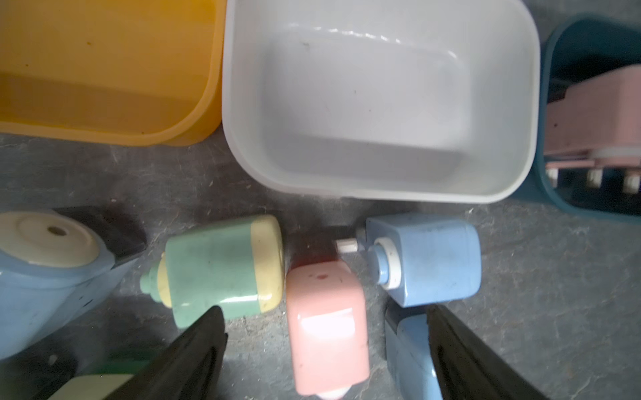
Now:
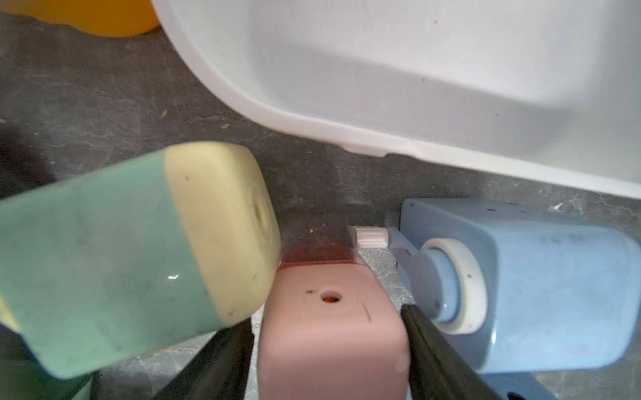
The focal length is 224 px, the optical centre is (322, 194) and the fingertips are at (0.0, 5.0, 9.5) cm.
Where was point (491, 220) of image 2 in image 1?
[403, 224]
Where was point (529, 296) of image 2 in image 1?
[420, 260]
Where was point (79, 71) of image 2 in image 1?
[160, 165]
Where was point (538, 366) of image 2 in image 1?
[433, 299]
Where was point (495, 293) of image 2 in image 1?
[402, 261]
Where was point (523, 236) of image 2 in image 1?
[413, 229]
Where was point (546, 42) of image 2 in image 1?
[439, 112]
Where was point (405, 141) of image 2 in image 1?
[349, 190]
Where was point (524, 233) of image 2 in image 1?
[414, 227]
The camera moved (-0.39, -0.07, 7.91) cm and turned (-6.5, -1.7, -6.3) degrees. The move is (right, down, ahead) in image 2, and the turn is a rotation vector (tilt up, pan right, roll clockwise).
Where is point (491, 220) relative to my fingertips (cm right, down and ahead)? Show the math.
Match in image 1: (403, 224)
Lens distortion: small
With the camera's turn undone = (403, 224) rotated by (6.5, 1.7, 6.3) degrees = (407, 208)
Shift in x = 407 - 491 = -84 px
Pixels from centre = 407 - 322 = 85 px
Depth = (focal length * move right - pixels from centre * move ahead) / shift = (224 * (-0.39) - 85 * 7.91) / (-84) = (-87.36 - 672.35) / (-84) = -759.71 / (-84) = 9.0 cm
Right of the camera = (x - centre x) * depth / focal length = (491 - 322) * 9.0 / 224 = 6.8 cm
Down from the camera = (y - centre y) * depth / focal length = (220 - 194) * 9.0 / 224 = 1.0 cm
From the fingertips = (right, down, depth) - fingertips = (6.8, 1.0, 9.0) - (0.0, 5.0, 9.5) = (6.8, -4.0, -0.5) cm
Is that point where the fingertips would close? no
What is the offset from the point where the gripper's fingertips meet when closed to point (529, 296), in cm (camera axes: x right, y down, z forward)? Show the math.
Match in image 1: (420, 260)
Lens distortion: small
With the camera's turn undone = (420, 260) rotated by (6.5, 1.7, 6.3) degrees = (419, 244)
Shift in x = 419 - 529 = -110 px
Pixels from centre = 419 - 322 = 97 px
Depth = (focal length * move right - pixels from centre * move ahead) / shift = (224 * (-0.39) - 97 * 7.91) / (-110) = (-87.36 - 767.27) / (-110) = -854.63 / (-110) = 7.8 cm
Right of the camera: about 7.2 cm
Down from the camera: about 3.3 cm
From the fingertips = (right, down, depth) - fingertips = (7.2, 3.3, 7.8) - (0.0, 5.0, 9.5) = (7.2, -1.7, -1.7) cm
Is that point where the fingertips would close? no
